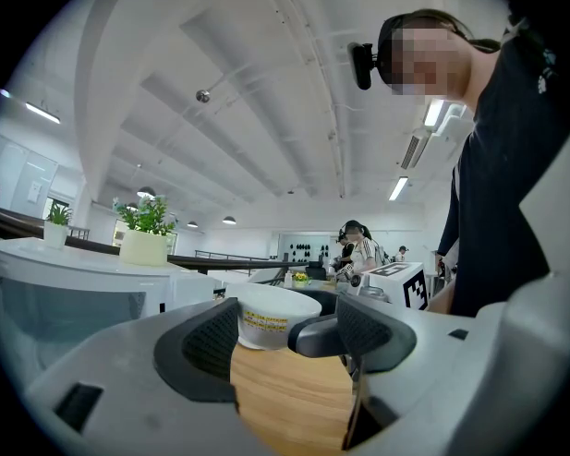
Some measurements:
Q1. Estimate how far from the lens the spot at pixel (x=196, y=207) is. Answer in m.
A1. 5.54

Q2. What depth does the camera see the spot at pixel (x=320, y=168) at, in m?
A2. 3.79

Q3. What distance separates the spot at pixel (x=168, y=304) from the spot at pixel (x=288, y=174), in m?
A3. 4.50

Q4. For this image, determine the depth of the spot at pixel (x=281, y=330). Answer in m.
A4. 0.08

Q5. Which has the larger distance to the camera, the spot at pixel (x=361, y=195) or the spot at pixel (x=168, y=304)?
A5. spot at pixel (x=361, y=195)

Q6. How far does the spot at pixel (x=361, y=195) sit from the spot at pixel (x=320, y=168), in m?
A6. 2.07

